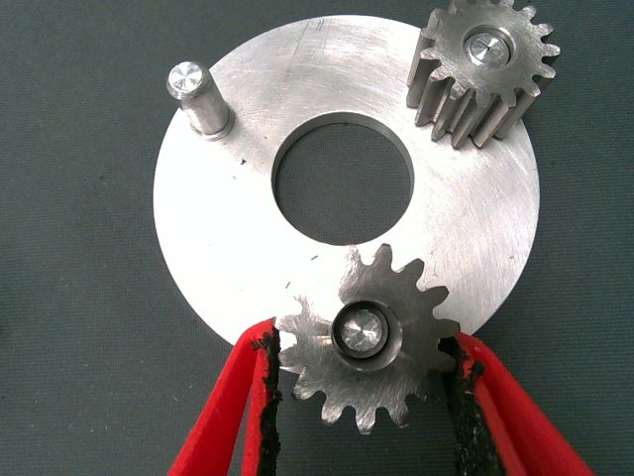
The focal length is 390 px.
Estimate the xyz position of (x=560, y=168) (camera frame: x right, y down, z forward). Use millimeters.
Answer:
(88, -27, 141)

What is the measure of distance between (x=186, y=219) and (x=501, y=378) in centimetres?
10.5

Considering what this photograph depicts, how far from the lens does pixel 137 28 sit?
157 millimetres

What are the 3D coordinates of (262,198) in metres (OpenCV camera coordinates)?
(-0.021, -0.015, 0.133)

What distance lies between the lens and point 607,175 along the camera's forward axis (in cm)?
14.1

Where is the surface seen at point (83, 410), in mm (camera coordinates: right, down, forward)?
(-79, 55, 125)

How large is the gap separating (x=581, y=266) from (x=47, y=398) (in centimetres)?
18.8

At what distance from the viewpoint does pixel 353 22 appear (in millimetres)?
146

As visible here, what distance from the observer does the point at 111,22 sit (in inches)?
6.23

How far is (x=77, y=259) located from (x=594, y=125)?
19.8 centimetres

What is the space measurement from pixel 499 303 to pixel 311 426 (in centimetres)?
7.4

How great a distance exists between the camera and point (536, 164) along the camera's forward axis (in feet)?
0.465

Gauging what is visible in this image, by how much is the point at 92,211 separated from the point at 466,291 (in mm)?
135

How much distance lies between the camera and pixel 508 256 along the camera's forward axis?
0.129 meters

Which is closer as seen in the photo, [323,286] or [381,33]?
[323,286]

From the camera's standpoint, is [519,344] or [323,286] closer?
[323,286]

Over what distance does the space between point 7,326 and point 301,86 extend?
0.438ft

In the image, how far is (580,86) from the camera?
0.149 metres

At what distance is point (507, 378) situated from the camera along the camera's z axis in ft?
0.248

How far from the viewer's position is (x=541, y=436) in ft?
0.213
